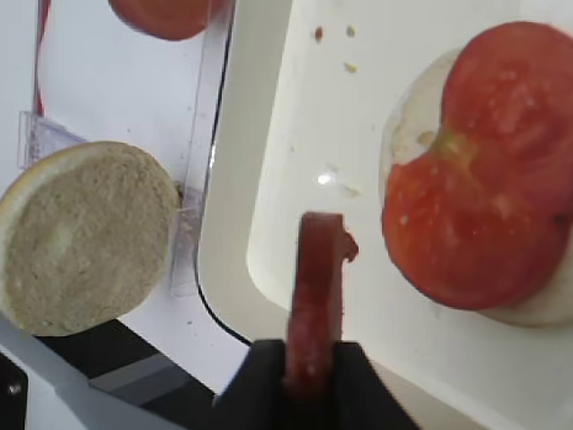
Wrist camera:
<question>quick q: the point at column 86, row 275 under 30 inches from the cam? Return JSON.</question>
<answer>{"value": true}</answer>
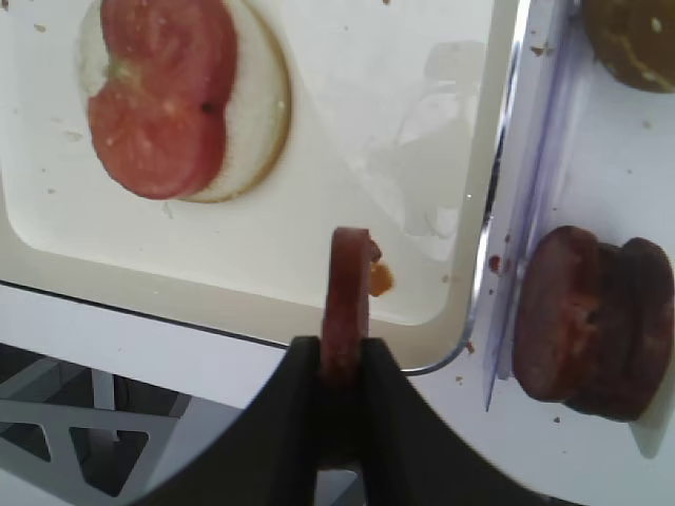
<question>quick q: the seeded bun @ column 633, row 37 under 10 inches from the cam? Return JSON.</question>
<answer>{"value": true}</answer>
